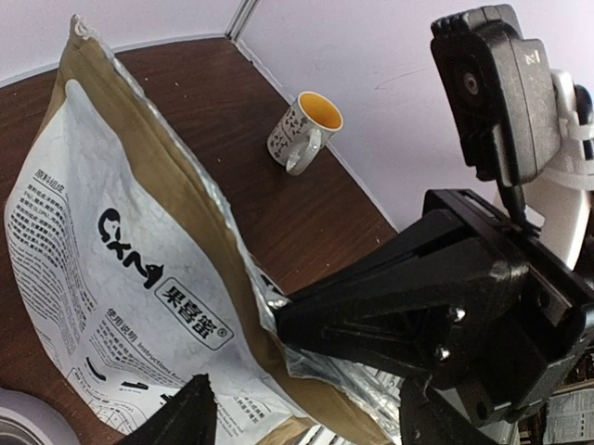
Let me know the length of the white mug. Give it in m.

0.139 m.

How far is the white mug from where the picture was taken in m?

0.471 m.

